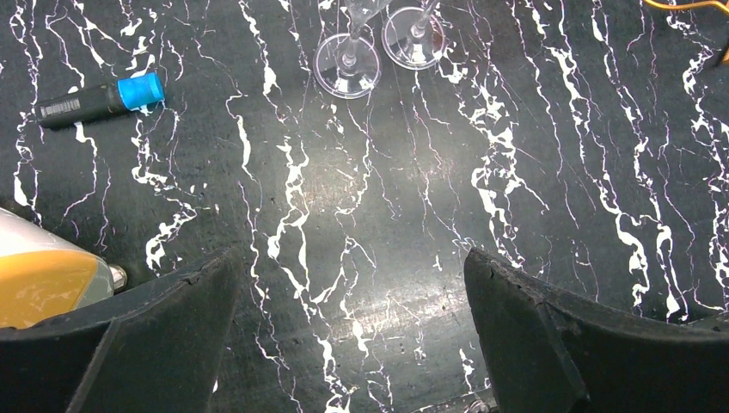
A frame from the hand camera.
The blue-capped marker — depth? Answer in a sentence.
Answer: I'd say 325 mm.
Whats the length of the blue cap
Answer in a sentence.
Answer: It's 35 mm long.
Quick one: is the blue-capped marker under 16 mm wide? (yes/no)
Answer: no
